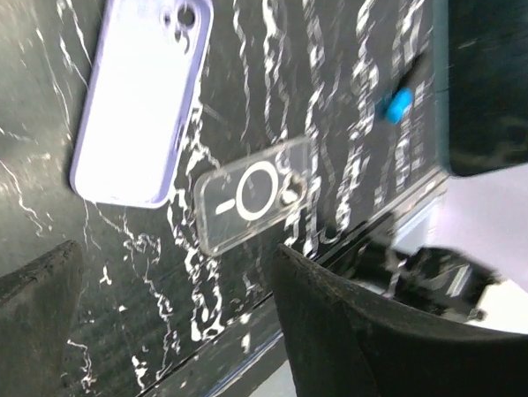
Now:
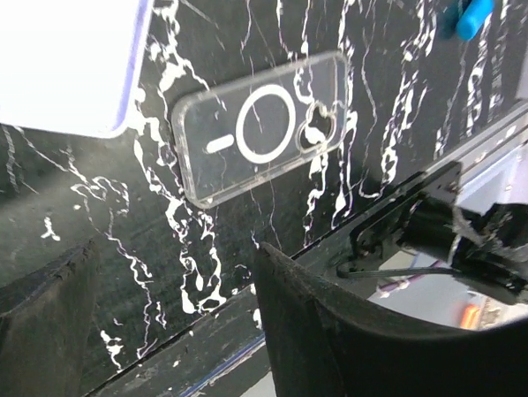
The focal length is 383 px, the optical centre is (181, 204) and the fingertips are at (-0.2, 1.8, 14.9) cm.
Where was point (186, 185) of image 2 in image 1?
[201, 238]
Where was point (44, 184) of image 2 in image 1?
[105, 241]
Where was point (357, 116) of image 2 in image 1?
[320, 180]
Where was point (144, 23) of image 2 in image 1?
[181, 126]
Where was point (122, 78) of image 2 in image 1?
[164, 164]
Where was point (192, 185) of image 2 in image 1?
[206, 238]
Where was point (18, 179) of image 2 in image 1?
[89, 238]
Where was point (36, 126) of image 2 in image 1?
[105, 201]
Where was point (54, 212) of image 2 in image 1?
[109, 262]
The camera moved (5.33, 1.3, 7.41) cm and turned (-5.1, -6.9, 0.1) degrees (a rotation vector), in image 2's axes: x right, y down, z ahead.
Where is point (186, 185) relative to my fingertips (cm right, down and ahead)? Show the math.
Match in image 1: (201, 238)
Lens distortion: small
With the camera's turn undone = (201, 238) rotated by (5.1, 6.9, -0.1) degrees = (248, 204)
Shift in x = 248 − 186 = 62 px
Pixels from centre = 248 − 181 = 67 px
Depth = (focal length × move right − pixels from centre × move ahead) / shift = (383 × 5.33 − 67 × 7.41) / 62 = (2041.39 − 496.47) / 62 = 1544.92 / 62 = 24.9 cm
Right of the camera = (x − centre x) × depth / focal length = (186 − 181) × 24.9 / 383 = 0.3 cm
Down from the camera = (y − centre y) × depth / focal length = (185 − 204) × 24.9 / 383 = -1.2 cm
Offset = (right, down, depth) − fingertips = (0.3, -1.2, 24.9) − (-0.2, 1.8, 14.9) = (0.5, -3.0, 10.0) cm
Between the fingers? no
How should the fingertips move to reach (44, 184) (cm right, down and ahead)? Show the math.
Match in image 1: (105, 241)
Lens distortion: small
With the camera's turn undone = (105, 241) rotated by (5.1, 6.9, -0.1) degrees = (152, 207)
Shift in x = 152 − 44 = 108 px
Pixels from centre = 152 − 181 = -29 px
Depth = (focal length × move right − pixels from centre × move ahead) / shift = (383 × 5.33 − (-29) × 7.41) / 108 = (2041.39 − (-214.89)) / 108 = 2256.28 / 108 = 20.9 cm
Right of the camera = (x − centre x) × depth / focal length = (44 − 181) × 20.9 / 383 = -7.5 cm
Down from the camera = (y − centre y) × depth / focal length = (184 − 204) × 20.9 / 383 = -1.1 cm
Offset = (right, down, depth) − fingertips = (-7.5, -1.1, 20.9) − (-0.2, 1.8, 14.9) = (-7.3, -2.9, 6.0) cm
Between the fingers? no
